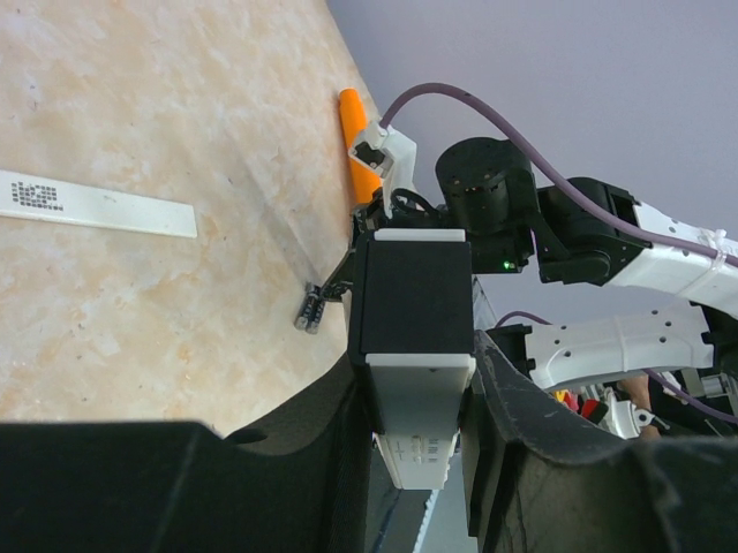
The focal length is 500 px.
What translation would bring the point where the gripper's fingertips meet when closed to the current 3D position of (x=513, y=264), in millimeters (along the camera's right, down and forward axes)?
(105, -29, 258)

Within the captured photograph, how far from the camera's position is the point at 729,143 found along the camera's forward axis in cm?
65.7

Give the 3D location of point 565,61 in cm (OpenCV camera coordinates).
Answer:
(28.6, -31.3, 69.3)

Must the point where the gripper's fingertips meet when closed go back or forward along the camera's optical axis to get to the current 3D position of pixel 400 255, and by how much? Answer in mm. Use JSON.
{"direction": "back", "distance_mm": 50}

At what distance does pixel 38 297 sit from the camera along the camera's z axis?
317 mm

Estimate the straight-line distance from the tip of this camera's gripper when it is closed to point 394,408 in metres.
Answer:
0.042

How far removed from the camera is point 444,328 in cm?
9.1

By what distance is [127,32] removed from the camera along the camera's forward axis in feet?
1.396

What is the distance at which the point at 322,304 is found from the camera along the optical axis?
0.525 meters

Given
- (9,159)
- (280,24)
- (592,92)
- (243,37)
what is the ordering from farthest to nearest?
(592,92) → (280,24) → (243,37) → (9,159)

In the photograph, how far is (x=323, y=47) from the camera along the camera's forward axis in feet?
2.268

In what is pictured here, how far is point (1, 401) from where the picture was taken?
289 mm

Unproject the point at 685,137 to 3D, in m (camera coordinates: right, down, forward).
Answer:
(0.462, -0.204, 0.676)

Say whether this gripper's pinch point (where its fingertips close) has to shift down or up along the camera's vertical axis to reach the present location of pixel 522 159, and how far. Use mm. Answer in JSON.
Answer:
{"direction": "up", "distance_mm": 104}

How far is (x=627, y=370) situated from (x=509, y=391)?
0.509 meters

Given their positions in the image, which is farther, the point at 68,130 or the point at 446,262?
the point at 68,130

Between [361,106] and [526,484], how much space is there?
0.660 meters

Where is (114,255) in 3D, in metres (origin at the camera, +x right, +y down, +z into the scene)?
(-0.174, -0.015, 0.363)

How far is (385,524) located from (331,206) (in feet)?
1.159

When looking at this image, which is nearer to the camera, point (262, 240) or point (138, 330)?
point (138, 330)

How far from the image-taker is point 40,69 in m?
0.358

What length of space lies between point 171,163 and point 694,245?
43.7 centimetres

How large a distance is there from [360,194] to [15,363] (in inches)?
15.98

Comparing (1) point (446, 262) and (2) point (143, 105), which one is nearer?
(1) point (446, 262)

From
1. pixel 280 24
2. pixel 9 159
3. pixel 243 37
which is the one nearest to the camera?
pixel 9 159

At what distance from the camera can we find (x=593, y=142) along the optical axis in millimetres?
727
